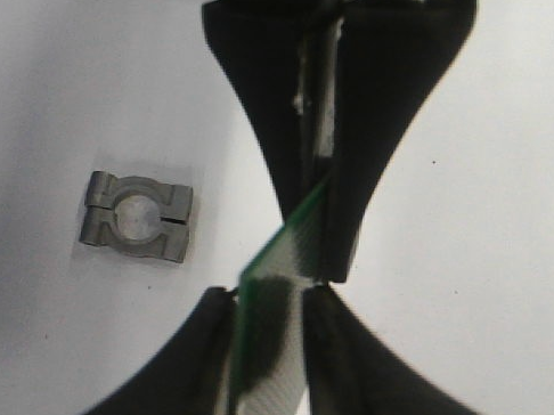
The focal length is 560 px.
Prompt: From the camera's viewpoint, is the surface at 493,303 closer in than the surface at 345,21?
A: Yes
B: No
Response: B

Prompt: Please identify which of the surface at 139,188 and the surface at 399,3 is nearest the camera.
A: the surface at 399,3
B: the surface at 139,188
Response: A

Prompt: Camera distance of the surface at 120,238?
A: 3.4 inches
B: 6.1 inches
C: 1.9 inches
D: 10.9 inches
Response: D

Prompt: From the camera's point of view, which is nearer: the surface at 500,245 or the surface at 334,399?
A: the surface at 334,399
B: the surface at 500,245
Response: A

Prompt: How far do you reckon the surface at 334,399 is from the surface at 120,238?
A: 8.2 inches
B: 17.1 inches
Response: A

